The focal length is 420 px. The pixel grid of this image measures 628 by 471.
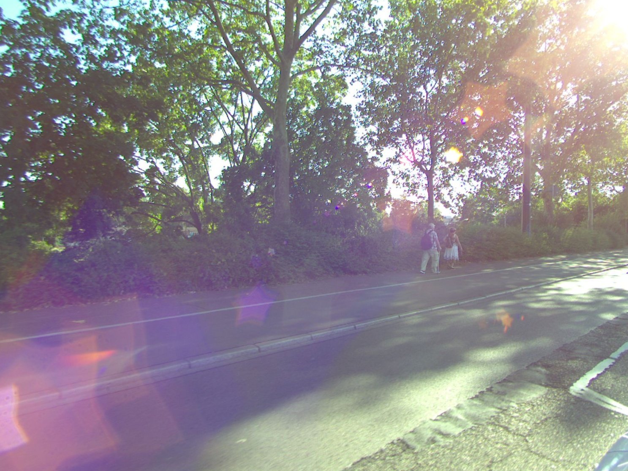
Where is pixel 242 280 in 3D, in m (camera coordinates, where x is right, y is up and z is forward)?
(-1.74, -1.05, 10.14)

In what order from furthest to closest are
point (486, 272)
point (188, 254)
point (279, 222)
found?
point (486, 272) > point (279, 222) > point (188, 254)

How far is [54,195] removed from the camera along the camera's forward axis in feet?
35.8

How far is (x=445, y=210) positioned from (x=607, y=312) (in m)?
11.1

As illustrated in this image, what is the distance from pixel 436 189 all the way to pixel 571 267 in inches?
262

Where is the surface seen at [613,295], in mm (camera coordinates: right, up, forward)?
(6905, -1328, 9984)

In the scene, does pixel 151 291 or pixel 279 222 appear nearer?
pixel 151 291

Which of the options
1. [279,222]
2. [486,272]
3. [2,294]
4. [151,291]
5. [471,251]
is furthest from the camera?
[471,251]

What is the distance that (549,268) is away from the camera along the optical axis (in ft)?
52.8

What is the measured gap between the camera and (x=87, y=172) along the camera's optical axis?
947 centimetres

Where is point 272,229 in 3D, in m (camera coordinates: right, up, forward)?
(-1.17, 0.17, 11.61)

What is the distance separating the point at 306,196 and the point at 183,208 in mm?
10597

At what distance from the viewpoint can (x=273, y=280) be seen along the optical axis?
10630mm

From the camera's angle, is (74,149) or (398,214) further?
(398,214)

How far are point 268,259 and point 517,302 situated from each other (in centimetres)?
572

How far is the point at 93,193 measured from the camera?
1053 cm

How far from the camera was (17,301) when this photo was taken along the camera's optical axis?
7.08 m

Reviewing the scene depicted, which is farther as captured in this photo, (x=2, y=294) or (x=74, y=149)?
(x=74, y=149)

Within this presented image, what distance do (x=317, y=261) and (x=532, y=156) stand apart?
23.4m

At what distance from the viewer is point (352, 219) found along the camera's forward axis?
49.2 ft

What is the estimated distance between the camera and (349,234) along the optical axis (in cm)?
1411

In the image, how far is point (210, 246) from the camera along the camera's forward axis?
9.88 m

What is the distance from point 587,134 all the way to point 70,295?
3036 cm
